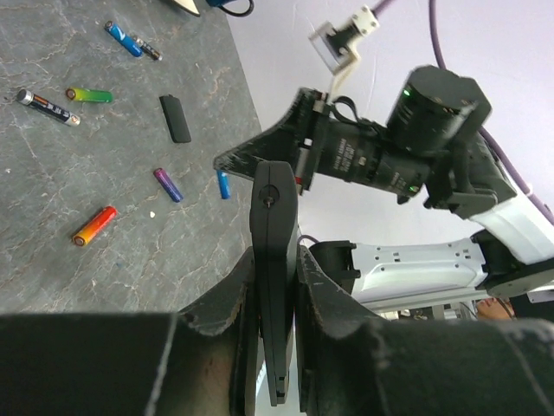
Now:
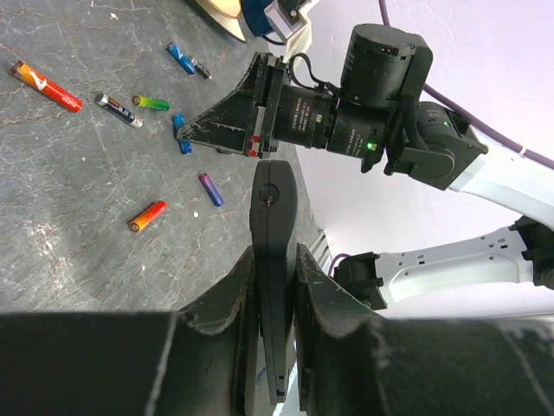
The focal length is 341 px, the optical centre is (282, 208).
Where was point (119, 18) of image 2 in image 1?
out of view
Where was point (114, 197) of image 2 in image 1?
[52, 209]
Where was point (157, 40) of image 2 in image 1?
[93, 18]
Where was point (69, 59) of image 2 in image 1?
out of view
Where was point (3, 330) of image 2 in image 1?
on the gripper
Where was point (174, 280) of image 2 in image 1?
[131, 290]
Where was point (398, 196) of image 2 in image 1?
hidden
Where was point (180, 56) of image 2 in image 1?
[122, 37]
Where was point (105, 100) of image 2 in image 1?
[29, 98]
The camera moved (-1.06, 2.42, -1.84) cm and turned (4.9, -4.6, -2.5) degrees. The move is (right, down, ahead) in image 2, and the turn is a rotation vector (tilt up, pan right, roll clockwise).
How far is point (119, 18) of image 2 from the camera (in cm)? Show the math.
In image 1: out of view, so can't triangulate
Estimated depth ≈ 31.9 cm
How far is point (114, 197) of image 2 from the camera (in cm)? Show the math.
In image 1: (52, 209)
Lens distortion: small
With the camera's turn undone = (52, 209) rotated by (-4.9, 4.6, 2.5) degrees = (89, 228)
Parallax in y = 228 − 197 = 31 px
Pixels from centre = 228 − 208 = 20 px
Depth = (focal length × move down − pixels from centre × move ahead) ÷ parallax = (341 × 2.42 − 20 × (-1.84)) ÷ 31 = (825.22 − (-36.8)) ÷ 31 = 862.02 ÷ 31 = 27.8 cm
